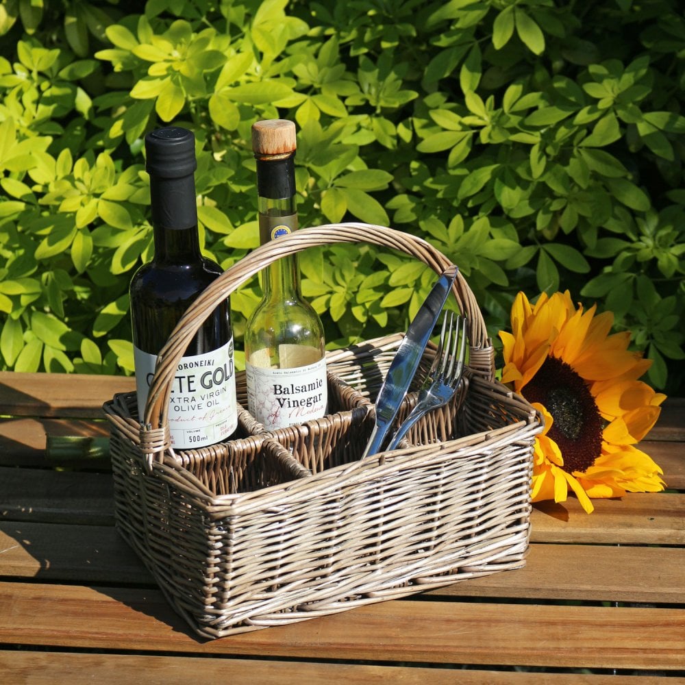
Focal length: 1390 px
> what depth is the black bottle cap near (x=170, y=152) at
roughly 872 mm
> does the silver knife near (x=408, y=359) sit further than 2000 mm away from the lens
no
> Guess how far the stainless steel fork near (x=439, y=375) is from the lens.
roughly 1006 mm
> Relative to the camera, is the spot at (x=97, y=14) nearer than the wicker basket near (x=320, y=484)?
no
